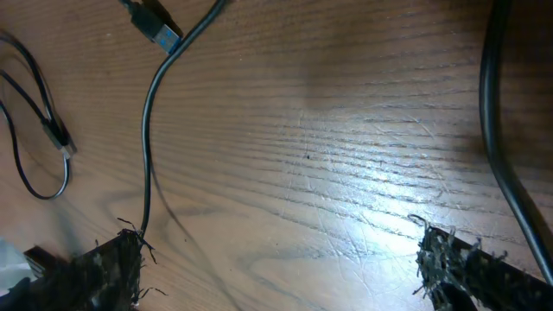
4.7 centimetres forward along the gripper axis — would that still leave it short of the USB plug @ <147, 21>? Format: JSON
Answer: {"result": true}
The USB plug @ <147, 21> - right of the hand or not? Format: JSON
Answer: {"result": false}
